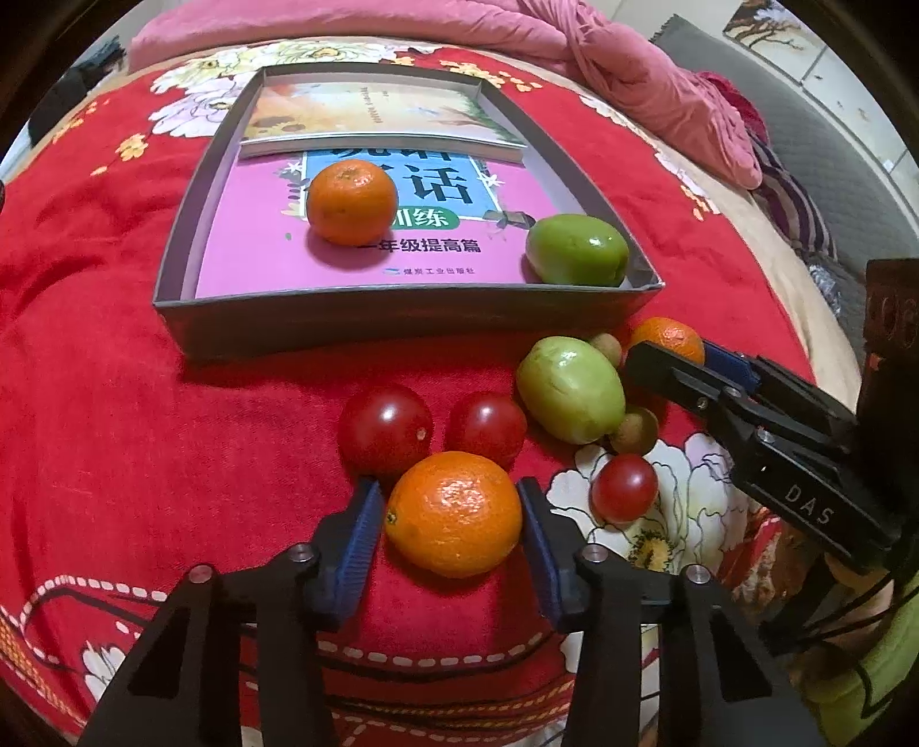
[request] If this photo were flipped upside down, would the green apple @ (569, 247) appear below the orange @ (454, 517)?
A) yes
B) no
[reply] A)
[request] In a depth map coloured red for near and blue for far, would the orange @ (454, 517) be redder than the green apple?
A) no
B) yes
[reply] B)
